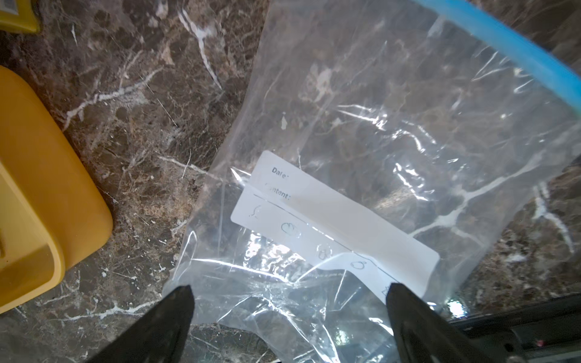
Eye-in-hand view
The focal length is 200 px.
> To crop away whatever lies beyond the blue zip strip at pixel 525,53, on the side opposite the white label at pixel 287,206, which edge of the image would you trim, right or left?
Right.
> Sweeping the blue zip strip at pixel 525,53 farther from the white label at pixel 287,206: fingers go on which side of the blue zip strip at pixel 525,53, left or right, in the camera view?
Left.
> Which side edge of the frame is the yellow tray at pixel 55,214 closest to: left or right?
Left.
